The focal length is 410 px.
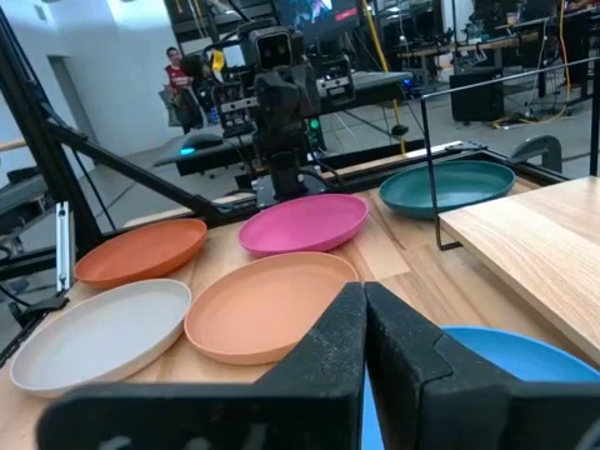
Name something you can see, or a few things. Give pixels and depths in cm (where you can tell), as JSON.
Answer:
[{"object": "person", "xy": [175, 69]}, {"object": "blue plate", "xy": [519, 356], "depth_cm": 26.3}]

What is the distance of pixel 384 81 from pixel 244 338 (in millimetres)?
957

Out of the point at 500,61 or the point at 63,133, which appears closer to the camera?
the point at 63,133

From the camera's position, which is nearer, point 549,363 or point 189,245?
point 549,363

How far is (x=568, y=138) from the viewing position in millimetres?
2919

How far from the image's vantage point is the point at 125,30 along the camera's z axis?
4.249 meters

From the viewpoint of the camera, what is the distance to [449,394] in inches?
2.05

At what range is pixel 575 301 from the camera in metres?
0.269

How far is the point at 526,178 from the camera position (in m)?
0.591

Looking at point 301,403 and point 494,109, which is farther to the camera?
point 494,109

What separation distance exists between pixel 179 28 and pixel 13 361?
4.546m

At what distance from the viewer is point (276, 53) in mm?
536

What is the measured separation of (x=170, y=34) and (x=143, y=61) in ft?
1.342

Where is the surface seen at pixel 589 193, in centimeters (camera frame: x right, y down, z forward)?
(31.2, -3.4, 41.2)

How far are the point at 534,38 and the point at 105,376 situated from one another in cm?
421.7

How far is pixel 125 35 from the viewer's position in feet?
13.983

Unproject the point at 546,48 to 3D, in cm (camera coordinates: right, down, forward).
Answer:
(222.3, -159.2, 346.5)

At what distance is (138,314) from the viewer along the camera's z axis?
493 millimetres
